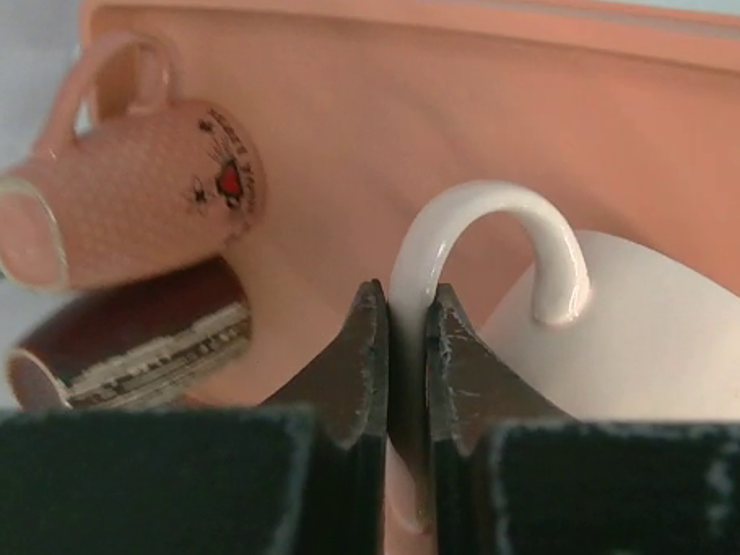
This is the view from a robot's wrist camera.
Input: Give me the depth of the pink mug seen at (140, 197). Give it in millimetres.
Output: 226 mm.
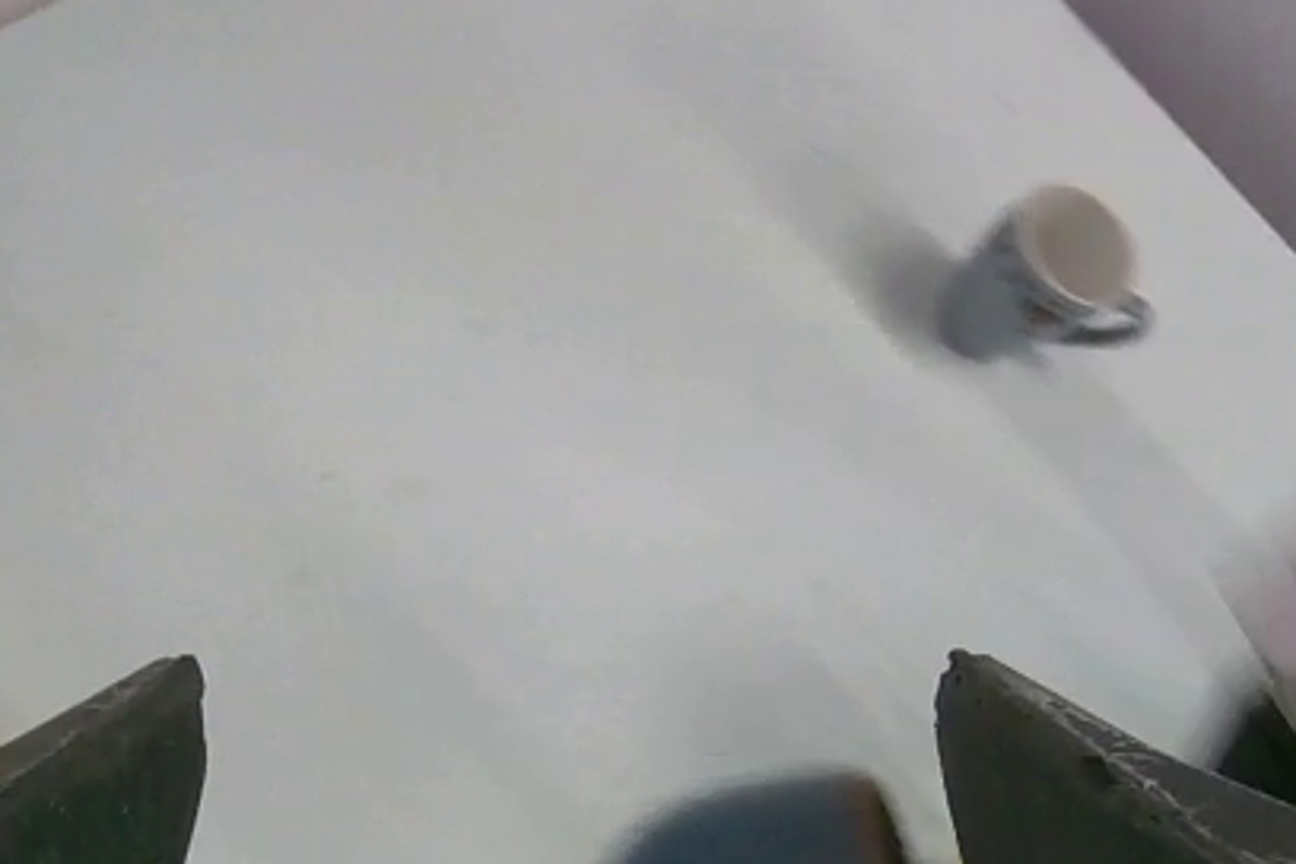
Input: Give me the depth of the mug seen at (1053, 274). Give it in millimetres.
Output: 604 mm.
